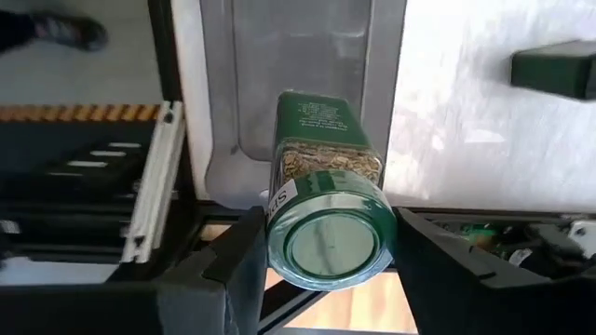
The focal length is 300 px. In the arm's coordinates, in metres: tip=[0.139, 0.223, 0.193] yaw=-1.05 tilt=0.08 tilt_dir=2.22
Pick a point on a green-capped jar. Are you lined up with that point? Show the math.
Green-capped jar: at (328, 223)
Where the gripper would land: (331, 220)
Offset right in the picture ≈ -0.001 m
Offset up in the picture ≈ 0.008 m
Picture right, in the arm's axes = (cos(yaw), sin(yaw)) = (cos(-1.05), sin(-1.05)) = (0.498, -0.867)
Picture up, in the arm's axes = (-sin(yaw), cos(yaw)) = (0.867, 0.498)
Move = offset right × picture right + offset up × picture up = -0.001 × (0.498, -0.867) + 0.008 × (0.867, 0.498) = (0.006, 0.005) m
Target = tip + move = (0.139, 0.223) + (0.006, 0.005) = (0.145, 0.228) m
Length of the move = √(0.006² + 0.005²) = 0.008 m
Lined up (within 0.02 m)? 0.008 < 0.02, so yes
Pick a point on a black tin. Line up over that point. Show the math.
Black tin: at (559, 67)
Where the gripper would land: (331, 220)
Offset right in the picture ≈ 0.164 m
Offset up in the picture ≈ 0.048 m
Picture right, in the arm's axes = (cos(yaw), sin(yaw)) = (cos(-1.05), sin(-1.05)) = (0.498, -0.867)
Picture up, in the arm's axes = (-sin(yaw), cos(yaw)) = (0.867, 0.498)
Move = offset right × picture right + offset up × picture up = 0.164 × (0.498, -0.867) + 0.048 × (0.867, 0.498) = (0.123, -0.118) m
Target = tip + move = (0.139, 0.223) + (0.123, -0.118) = (0.262, 0.105) m
Length of the move = √(0.123² + (-0.118)²) = 0.170 m
Lined up before the move (within 0.02 m)? 0.170 ≥ 0.02, so no
